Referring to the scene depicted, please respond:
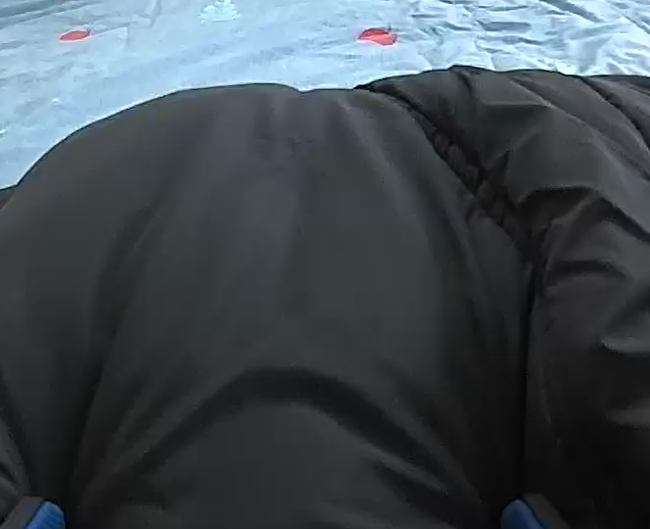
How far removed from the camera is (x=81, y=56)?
2.032 feet

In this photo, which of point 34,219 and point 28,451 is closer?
point 28,451

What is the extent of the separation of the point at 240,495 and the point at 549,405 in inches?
2.37

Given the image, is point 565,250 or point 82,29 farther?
point 82,29

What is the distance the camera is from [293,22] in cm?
65.7

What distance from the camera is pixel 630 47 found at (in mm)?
571

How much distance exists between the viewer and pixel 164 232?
13.3 cm

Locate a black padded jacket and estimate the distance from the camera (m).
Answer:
(292, 312), 0.118 m

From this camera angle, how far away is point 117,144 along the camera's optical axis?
157 mm

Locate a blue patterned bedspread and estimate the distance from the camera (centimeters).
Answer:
(194,9), 75.9 centimeters

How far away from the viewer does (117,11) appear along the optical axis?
814 millimetres

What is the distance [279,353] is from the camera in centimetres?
11.1

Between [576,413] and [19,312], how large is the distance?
0.381 feet

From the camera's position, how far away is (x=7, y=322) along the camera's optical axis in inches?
4.61

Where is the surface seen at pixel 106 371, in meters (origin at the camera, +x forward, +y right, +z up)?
(0.115, -0.044, -0.021)

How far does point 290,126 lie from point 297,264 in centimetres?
5.2

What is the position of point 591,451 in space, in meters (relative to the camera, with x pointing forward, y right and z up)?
(0.100, 0.050, -0.033)

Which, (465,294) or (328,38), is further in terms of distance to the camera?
(328,38)
